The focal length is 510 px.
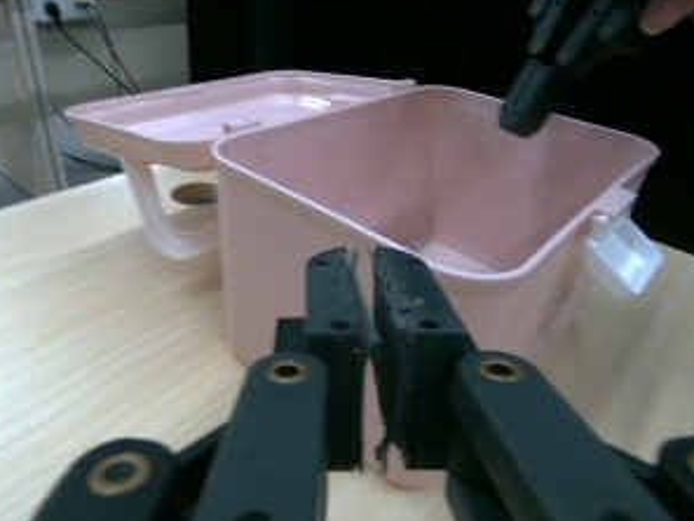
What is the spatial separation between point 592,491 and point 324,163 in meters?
0.281

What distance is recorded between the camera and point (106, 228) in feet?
1.336

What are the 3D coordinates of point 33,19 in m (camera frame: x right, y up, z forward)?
(-0.842, 0.647, 1.309)

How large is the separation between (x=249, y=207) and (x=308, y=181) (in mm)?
87

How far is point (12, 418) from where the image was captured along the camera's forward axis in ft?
0.822

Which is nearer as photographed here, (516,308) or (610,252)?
(516,308)

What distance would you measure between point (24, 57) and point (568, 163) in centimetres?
150.7

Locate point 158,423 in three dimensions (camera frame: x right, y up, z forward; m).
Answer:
(-0.098, -0.084, 0.259)

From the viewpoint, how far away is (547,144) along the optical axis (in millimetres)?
344

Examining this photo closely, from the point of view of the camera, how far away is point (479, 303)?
0.173 metres

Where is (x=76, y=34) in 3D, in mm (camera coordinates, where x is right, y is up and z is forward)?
(-770, 644, 1392)

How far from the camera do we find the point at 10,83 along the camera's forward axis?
133.2 cm

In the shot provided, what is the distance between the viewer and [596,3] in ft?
0.854

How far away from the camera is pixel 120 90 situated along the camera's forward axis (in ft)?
5.052

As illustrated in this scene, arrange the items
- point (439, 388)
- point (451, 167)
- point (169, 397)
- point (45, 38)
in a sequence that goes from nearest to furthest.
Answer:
point (439, 388), point (169, 397), point (451, 167), point (45, 38)

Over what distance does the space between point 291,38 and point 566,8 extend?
1.227 m

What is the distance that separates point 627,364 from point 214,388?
0.261 m

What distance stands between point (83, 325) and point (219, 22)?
1248mm

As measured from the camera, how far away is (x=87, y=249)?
1.252 feet

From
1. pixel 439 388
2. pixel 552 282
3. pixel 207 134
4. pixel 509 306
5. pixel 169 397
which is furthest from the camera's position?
pixel 207 134

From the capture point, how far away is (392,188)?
39.0 cm

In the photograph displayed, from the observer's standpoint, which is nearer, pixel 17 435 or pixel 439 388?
pixel 439 388

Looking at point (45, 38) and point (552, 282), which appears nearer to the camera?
point (552, 282)
